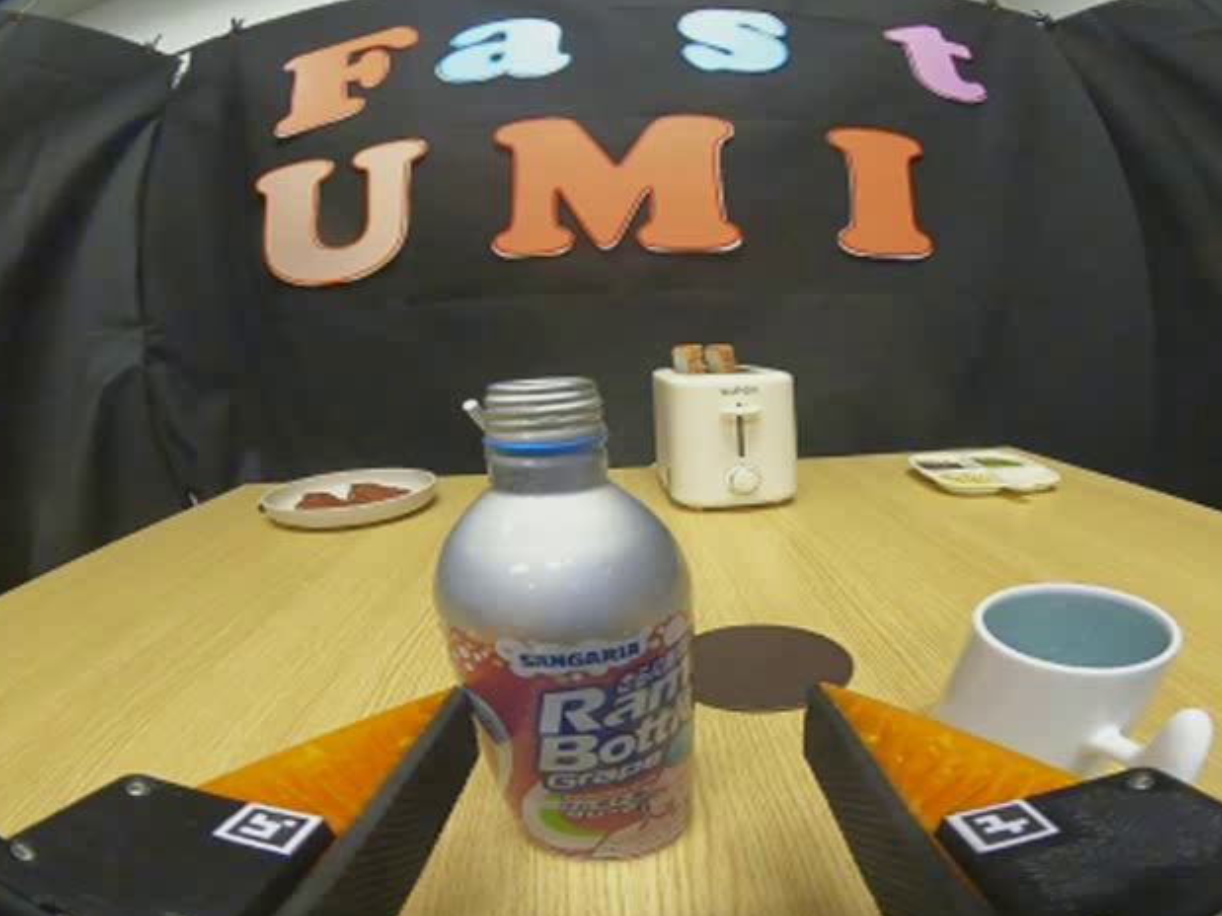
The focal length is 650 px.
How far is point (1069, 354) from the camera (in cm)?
82.5
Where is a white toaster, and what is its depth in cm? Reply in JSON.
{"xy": [727, 431], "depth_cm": 59.8}
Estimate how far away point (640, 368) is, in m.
0.859
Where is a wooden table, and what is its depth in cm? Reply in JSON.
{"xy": [172, 628], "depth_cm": 35.0}
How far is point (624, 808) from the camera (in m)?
0.159
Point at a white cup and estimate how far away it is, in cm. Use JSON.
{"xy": [1061, 682], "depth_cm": 12.7}
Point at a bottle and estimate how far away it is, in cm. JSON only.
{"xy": [571, 628], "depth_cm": 13.7}
